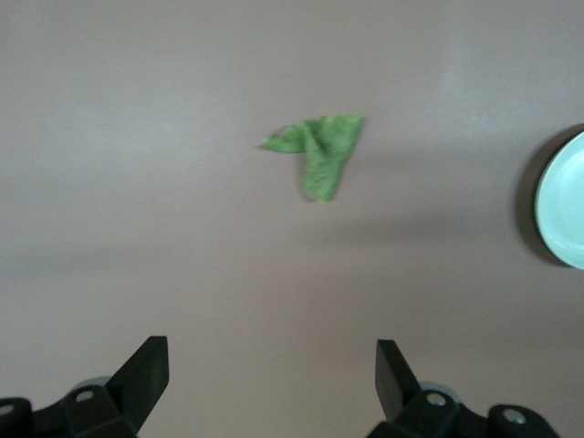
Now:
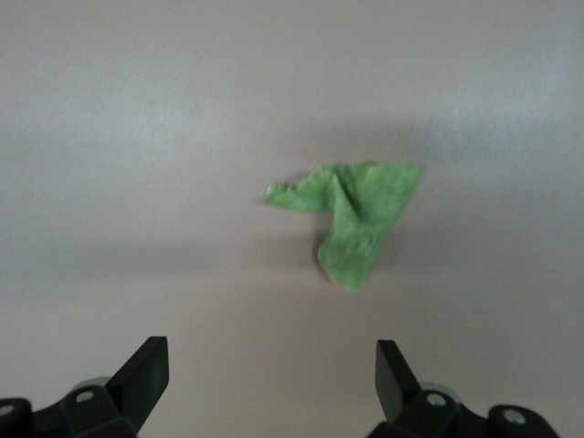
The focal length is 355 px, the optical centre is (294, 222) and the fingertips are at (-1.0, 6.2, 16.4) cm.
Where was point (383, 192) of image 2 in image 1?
[338, 133]
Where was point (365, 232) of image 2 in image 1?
[329, 162]
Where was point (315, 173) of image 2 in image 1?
[293, 125]
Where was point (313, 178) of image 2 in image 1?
[292, 128]
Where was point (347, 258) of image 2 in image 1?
[318, 181]
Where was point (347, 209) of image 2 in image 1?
[316, 147]
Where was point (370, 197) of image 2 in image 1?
[330, 138]
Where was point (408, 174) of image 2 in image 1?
[353, 120]
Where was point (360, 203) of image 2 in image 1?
[324, 143]
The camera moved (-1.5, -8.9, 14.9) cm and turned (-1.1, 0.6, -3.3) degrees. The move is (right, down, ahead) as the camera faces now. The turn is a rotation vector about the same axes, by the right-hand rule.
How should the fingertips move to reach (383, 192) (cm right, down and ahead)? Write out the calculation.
Same point in image 1: (338, 133)
Lens distortion: small
Corrected for the turn = (338, 133) rotated by (1.1, -0.6, 3.3) degrees = (340, 128)
Shift in y = 128 - 192 = -64 px
Pixels from centre = 128 - 222 = -94 px
Depth = (focal length * move down - pixels from centre * move ahead) / shift = (355 * (-8.9) - (-94) * 14.9) / (-64) = (-3159.5 - (-1400.6)) / (-64) = -1758.9 / (-64) = 27.5 cm
Right of the camera = (x - centre x) * depth / focal length = (383 - 294) * 27.5 / 355 = 6.9 cm
Down from the camera = (y - centre y) * depth / focal length = (192 - 222) * 27.5 / 355 = -2.3 cm
From the fingertips = (right, down, depth) - fingertips = (6.9, -2.3, 27.5) - (-1.0, 6.2, 16.4) = (7.9, -8.5, 11.1) cm
Between the fingers? no
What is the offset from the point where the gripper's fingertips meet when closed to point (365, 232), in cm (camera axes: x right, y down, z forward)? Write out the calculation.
Same point in image 1: (329, 162)
Lens distortion: small
Corrected for the turn = (329, 162) rotated by (1.1, -0.6, 3.3) degrees = (329, 157)
Shift in y = 157 - 232 = -75 px
Pixels from centre = 157 - 222 = -65 px
Depth = (focal length * move down - pixels from centre * move ahead) / shift = (355 * (-8.9) - (-65) * 14.9) / (-75) = (-3159.5 - (-968.5)) / (-75) = -2191 / (-75) = 29.2 cm
Right of the camera = (x - centre x) * depth / focal length = (365 - 294) * 29.2 / 355 = 5.8 cm
Down from the camera = (y - centre y) * depth / focal length = (232 - 222) * 29.2 / 355 = 0.8 cm
From the fingertips = (right, down, depth) - fingertips = (5.8, 0.8, 29.2) - (-1.0, 6.2, 16.4) = (6.8, -5.4, 12.8) cm
Between the fingers? no
